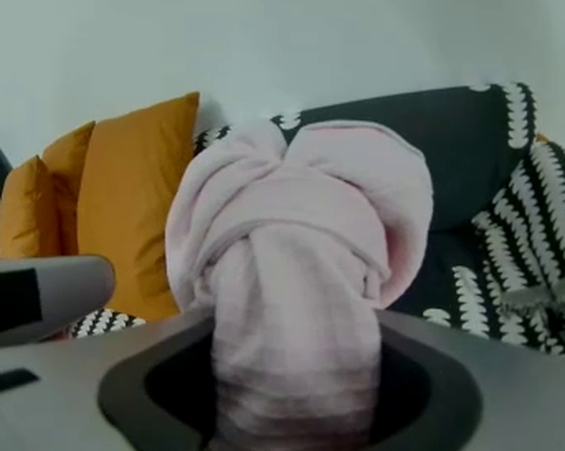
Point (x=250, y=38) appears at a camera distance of 41.2 cm.
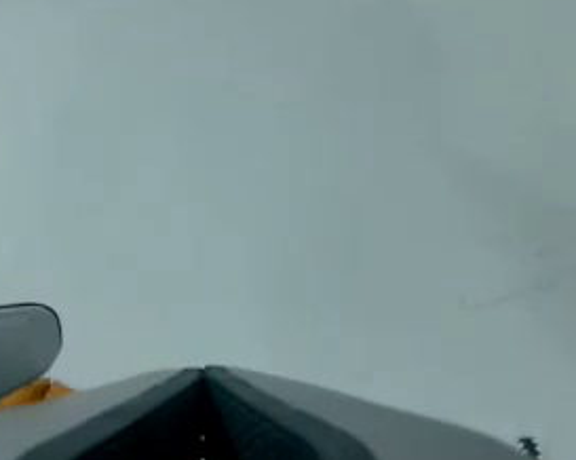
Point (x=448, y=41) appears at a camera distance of 50.0 cm.
